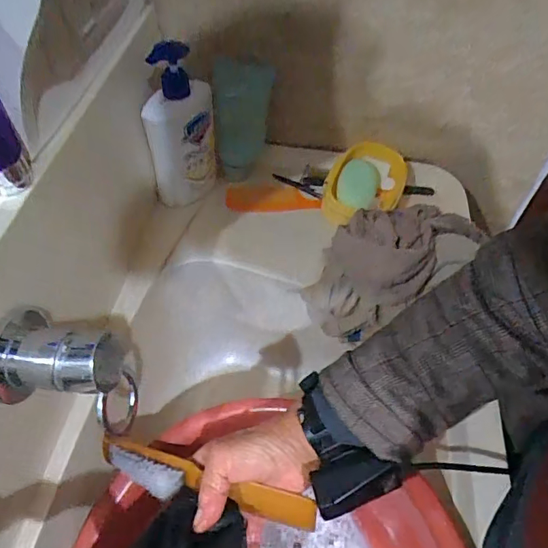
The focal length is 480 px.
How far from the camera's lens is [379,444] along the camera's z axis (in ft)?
1.203

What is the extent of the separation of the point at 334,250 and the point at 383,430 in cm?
24.0

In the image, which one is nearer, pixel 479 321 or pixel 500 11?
pixel 479 321

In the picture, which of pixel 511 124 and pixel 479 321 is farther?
pixel 511 124

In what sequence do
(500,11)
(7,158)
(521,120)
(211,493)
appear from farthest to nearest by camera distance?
1. (521,120)
2. (500,11)
3. (211,493)
4. (7,158)

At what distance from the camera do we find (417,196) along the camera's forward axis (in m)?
0.654

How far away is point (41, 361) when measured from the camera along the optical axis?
342 millimetres

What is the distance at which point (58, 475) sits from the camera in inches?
16.21

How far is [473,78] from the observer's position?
22.88 inches

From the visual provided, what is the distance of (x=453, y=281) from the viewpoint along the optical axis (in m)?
0.377

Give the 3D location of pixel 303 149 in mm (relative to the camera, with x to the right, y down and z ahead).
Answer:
(42, -175, 668)

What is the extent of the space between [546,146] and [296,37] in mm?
367

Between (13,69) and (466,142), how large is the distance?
550 millimetres

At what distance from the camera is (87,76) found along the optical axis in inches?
18.76

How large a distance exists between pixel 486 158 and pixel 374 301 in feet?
0.996

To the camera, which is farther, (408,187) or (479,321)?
(408,187)

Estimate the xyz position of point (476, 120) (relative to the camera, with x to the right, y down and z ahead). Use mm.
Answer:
(267, -201, 626)

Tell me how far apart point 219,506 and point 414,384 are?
0.185m

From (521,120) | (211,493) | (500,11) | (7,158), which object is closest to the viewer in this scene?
(7,158)

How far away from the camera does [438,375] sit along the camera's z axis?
1.191 feet

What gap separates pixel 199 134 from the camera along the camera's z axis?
0.538 meters

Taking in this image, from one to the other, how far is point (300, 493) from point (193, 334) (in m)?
0.284

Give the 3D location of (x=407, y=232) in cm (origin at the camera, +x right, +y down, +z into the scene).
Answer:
(14.2, -4.4, 50.7)
